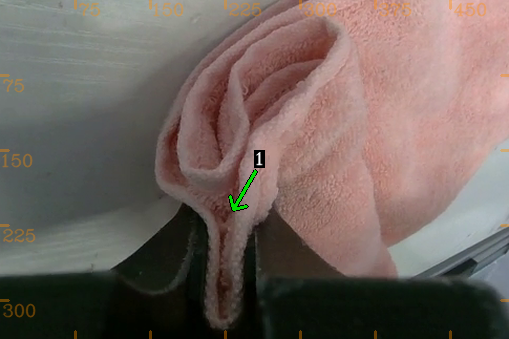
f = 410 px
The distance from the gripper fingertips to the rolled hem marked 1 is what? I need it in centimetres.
4.3 centimeters
